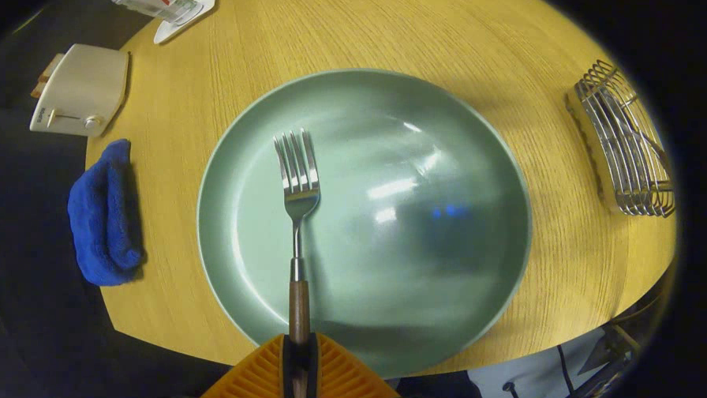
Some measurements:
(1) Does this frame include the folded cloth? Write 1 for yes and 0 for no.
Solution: 1
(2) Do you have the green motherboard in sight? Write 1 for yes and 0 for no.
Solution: 0
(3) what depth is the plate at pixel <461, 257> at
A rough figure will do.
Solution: 13 centimetres
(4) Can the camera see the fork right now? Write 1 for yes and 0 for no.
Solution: 1
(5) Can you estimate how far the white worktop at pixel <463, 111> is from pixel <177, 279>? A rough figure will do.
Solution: White worktop not found
